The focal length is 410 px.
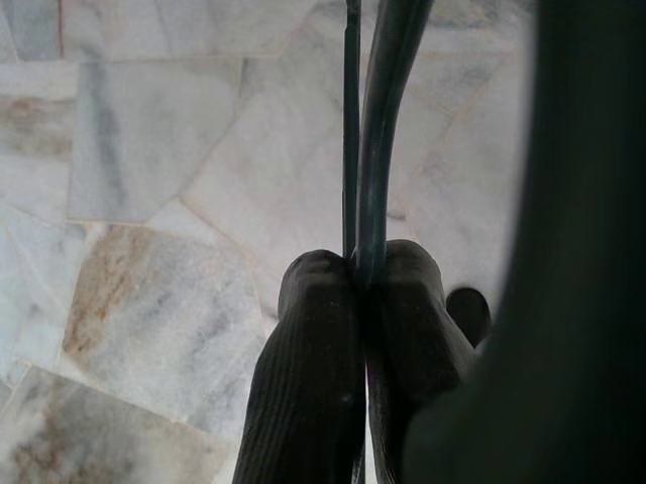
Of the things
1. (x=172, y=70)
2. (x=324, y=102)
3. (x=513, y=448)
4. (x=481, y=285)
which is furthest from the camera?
(x=172, y=70)

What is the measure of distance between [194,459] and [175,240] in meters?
0.396

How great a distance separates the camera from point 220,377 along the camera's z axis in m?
0.723

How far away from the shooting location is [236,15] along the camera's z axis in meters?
0.746

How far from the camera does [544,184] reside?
0.079 m

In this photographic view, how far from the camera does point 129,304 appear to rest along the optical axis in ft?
2.515

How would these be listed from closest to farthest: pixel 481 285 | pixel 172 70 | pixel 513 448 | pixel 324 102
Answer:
pixel 513 448 < pixel 481 285 < pixel 324 102 < pixel 172 70

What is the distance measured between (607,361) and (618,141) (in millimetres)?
37

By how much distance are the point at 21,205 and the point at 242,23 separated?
1.887 ft

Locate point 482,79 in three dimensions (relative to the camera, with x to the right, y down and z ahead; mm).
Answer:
(262, -264, 650)

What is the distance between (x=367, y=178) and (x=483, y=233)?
0.606 meters

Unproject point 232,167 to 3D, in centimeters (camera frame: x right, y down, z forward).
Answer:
(-15.8, -13.4, 73.2)

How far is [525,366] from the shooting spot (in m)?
0.065

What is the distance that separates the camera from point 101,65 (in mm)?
808

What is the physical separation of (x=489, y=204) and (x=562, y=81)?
599 mm

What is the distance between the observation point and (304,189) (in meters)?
0.701

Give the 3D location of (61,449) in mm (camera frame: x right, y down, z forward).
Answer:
(-500, 399, 786)

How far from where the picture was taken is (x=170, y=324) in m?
0.747

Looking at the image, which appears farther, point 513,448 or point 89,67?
point 89,67

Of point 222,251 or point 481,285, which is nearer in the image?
point 481,285

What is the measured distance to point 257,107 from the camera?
0.727m

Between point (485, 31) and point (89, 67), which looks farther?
point (89, 67)

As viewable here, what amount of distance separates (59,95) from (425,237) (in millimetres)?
777
